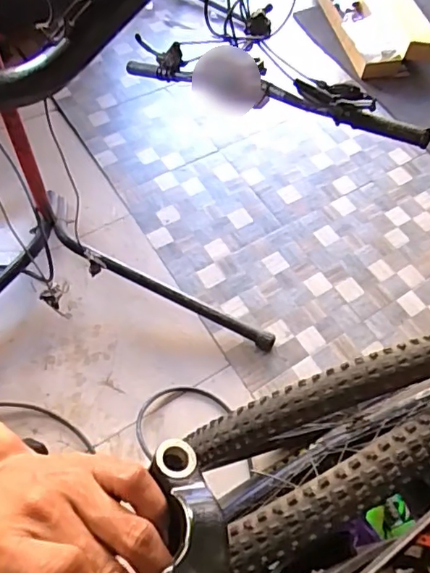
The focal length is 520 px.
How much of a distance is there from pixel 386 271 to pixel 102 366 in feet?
2.918

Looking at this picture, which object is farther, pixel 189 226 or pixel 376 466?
pixel 189 226

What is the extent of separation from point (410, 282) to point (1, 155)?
4.238ft

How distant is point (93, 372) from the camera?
1.444 m

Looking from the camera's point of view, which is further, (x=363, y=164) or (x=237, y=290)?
(x=363, y=164)

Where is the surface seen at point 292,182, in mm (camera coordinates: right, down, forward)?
(268, -357, 1740)

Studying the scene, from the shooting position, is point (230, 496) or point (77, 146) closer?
point (230, 496)

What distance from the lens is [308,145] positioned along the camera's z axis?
1.796 meters

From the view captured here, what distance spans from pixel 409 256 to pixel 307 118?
63.7 cm

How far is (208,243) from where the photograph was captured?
5.312ft

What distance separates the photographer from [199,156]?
179.9cm

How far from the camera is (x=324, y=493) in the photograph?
0.666m

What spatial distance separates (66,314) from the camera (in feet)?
4.891

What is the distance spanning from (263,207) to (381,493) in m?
1.150

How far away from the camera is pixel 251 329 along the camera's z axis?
1.448 meters

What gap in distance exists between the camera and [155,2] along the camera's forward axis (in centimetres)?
220.8

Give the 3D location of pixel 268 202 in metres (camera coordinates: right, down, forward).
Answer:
(0.178, -0.280, 1.692)

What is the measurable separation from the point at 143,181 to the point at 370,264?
78.9 cm

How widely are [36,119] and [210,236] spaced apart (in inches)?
24.28

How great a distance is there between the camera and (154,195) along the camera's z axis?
1.691m

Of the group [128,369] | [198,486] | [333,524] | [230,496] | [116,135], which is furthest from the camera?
[116,135]

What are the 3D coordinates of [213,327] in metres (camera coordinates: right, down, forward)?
(-0.003, 0.113, 1.465)

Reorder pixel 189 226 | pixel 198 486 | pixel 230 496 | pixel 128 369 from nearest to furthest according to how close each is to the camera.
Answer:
pixel 198 486
pixel 230 496
pixel 128 369
pixel 189 226
